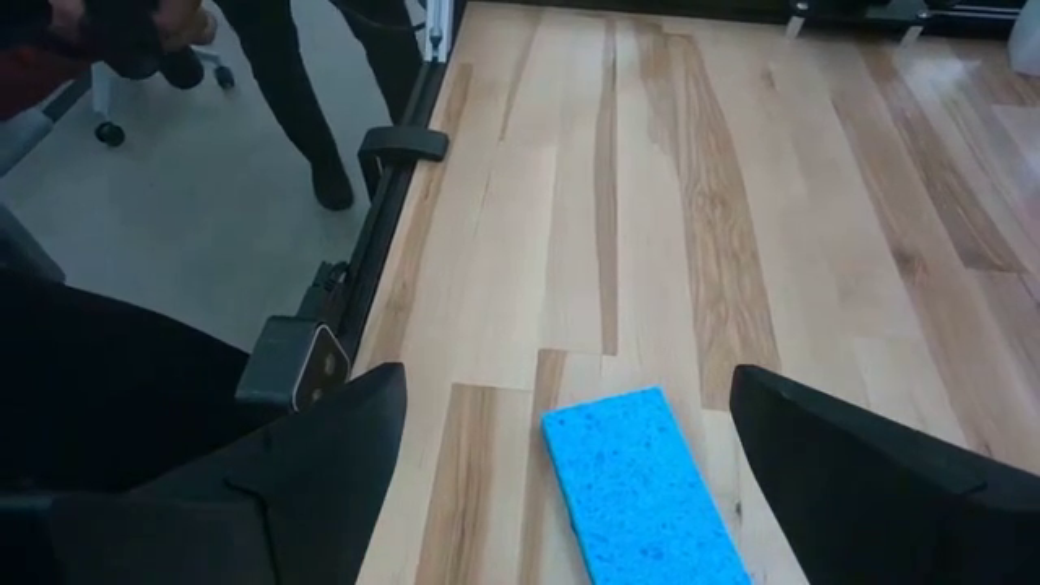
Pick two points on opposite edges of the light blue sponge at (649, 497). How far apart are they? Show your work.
True size ≈ 6.6 cm
Opposite edges: (570, 523), (703, 480)
Apparent size = √((703 - 570)² + (523 - 480)²) = 140 px
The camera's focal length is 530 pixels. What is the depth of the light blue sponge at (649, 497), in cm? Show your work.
Depth = focal length · true size / apparent size = 530 · 6.6 / 140 = 25.0 cm
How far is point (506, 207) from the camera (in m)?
0.36
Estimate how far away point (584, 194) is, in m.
0.37
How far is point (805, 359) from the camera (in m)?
0.30
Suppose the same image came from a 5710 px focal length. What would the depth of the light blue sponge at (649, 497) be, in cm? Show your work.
Depth = focal length · true size / apparent size = 5710 · 6.6 / 140 = 269.2 cm
